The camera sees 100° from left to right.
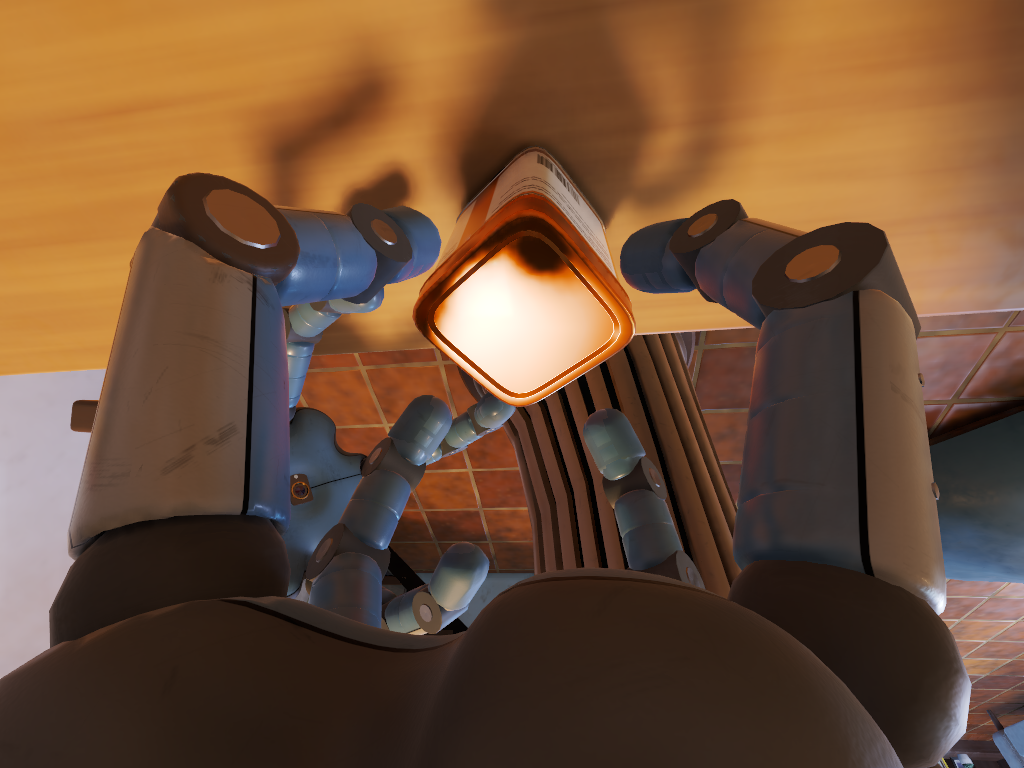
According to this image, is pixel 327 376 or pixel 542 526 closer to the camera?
pixel 542 526

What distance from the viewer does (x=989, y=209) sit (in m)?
0.249

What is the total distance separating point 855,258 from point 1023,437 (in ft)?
6.584

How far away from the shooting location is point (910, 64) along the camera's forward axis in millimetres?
210

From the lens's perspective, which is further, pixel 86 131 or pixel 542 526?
pixel 542 526

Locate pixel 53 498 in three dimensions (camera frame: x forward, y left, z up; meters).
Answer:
(1.232, 1.323, -0.330)

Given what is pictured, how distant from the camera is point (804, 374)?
0.212 ft

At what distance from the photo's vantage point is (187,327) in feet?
0.200

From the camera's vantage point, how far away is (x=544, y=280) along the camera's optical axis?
0.556 feet

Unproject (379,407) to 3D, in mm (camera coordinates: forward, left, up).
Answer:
(1612, 500, -89)

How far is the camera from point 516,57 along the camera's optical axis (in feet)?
0.712

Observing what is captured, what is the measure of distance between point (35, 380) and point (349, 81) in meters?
1.600

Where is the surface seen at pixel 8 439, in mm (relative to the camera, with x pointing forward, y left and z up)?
(1140, 1344, -148)

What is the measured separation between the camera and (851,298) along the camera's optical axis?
69 millimetres

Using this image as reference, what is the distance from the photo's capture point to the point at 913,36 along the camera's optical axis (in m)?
0.203

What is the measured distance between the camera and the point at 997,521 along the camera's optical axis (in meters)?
1.360

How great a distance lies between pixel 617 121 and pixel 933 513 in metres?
0.239

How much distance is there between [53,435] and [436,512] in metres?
1.335

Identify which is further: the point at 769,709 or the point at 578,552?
the point at 578,552

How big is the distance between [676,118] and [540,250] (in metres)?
0.138

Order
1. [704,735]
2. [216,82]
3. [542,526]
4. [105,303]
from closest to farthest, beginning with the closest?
[704,735]
[216,82]
[105,303]
[542,526]

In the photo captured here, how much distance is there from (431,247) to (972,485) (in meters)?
1.999

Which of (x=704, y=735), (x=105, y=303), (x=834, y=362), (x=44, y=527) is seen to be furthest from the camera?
(x=44, y=527)
